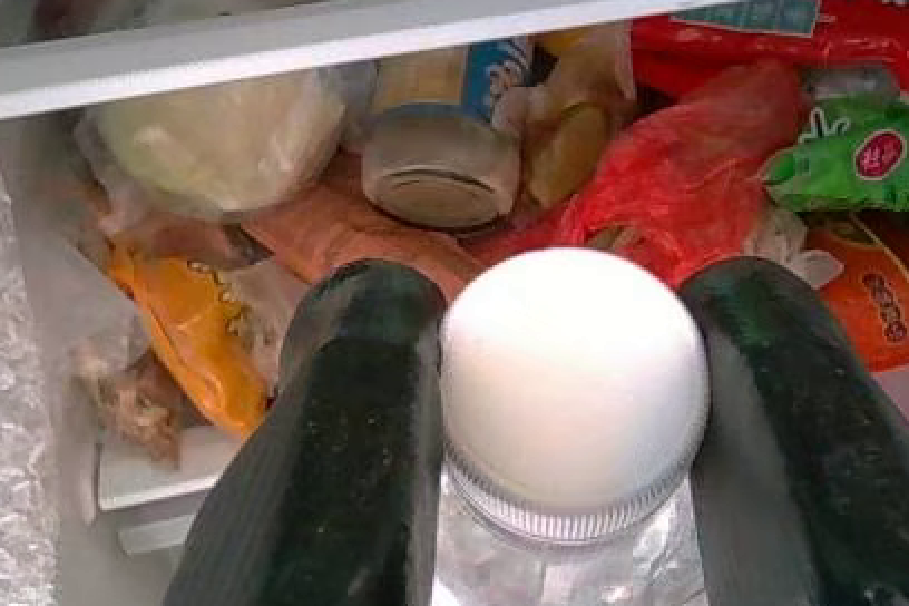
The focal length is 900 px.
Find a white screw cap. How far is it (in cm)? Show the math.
Location: (573, 382)
Opposite edges: (574, 248), (574, 513)
Apparent span = 513 - 248 = 265 px
Real span: about 2.7 cm
Distance = focal length * real span / apparent span = 900 * 2.7 / 265 = 9.2 cm
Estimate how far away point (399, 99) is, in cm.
44.3
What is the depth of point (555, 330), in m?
0.09
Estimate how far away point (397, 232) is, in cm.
44.3
